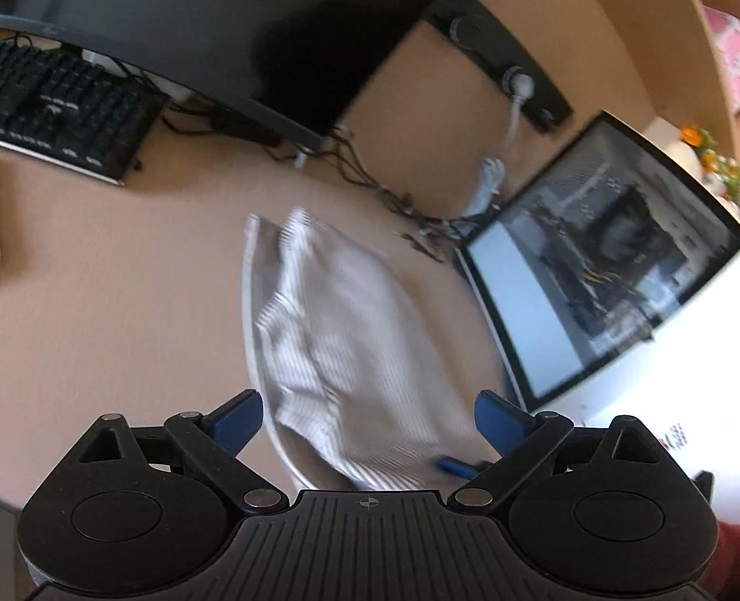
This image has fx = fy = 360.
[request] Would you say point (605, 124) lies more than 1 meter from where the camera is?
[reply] nope
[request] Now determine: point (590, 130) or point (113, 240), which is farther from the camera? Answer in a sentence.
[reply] Depth comparison of point (590, 130) and point (113, 240): the farther is point (590, 130).
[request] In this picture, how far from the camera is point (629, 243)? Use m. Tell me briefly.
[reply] The z-distance from the camera to point (629, 243) is 0.399 meters.
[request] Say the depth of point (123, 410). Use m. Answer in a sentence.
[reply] As far as I can tell, point (123, 410) is 0.162 meters from the camera.
